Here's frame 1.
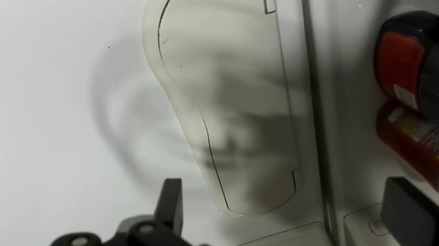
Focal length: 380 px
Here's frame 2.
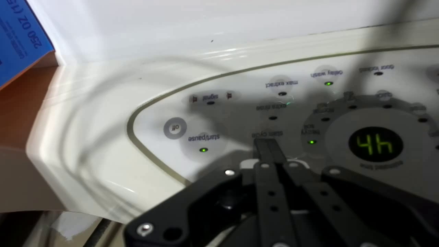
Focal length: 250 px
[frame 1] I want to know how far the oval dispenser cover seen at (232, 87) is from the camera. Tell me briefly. 40.3 cm from the camera.
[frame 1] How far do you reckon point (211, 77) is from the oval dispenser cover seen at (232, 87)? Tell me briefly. About 2.6 cm, straight-line.
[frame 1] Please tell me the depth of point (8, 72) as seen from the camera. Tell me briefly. 36.0 cm or so.
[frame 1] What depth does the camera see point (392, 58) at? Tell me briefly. About 39.5 cm from the camera.
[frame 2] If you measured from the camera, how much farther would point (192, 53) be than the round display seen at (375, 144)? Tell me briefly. By about 5.7 cm.
